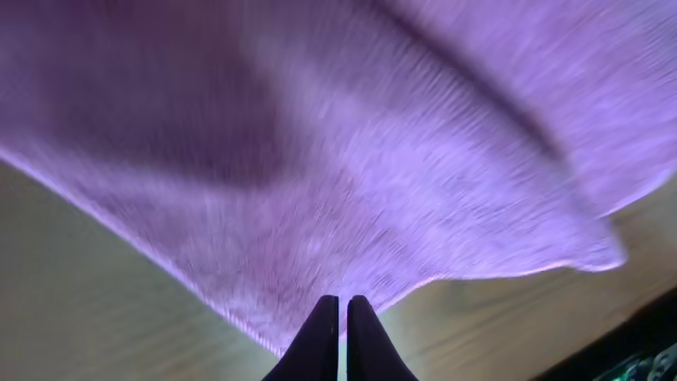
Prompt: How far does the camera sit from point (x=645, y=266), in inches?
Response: 10.0

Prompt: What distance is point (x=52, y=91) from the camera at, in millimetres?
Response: 81

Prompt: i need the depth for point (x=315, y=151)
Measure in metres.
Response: 0.115

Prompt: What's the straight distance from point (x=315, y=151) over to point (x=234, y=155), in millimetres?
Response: 26

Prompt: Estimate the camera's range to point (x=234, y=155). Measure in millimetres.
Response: 106

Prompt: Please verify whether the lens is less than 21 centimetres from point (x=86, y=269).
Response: yes

